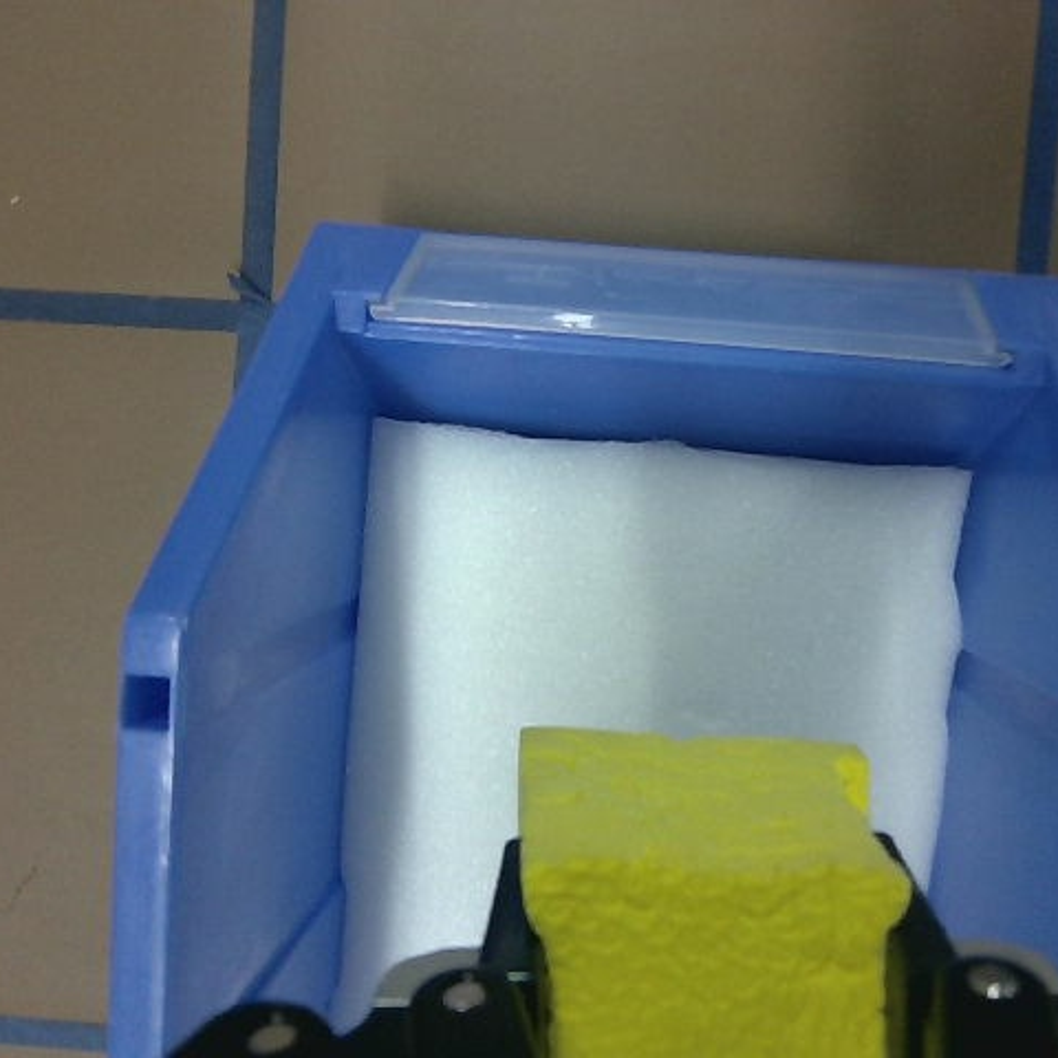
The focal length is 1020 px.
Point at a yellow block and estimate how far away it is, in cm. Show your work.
Pixel: (715, 893)
Edges: (525, 892), (909, 892)
Size in pixels = 909 − 525 = 384 px
Real size ≈ 4.9 cm
Depth = focal length × real size ÷ size in pixels = 1020 × 4.9 ÷ 384 = 13.0 cm
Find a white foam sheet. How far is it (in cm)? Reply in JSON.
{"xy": [662, 585], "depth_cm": 29.2}
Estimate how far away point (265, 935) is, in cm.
24.7
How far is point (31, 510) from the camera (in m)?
0.328
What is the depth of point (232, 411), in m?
0.224
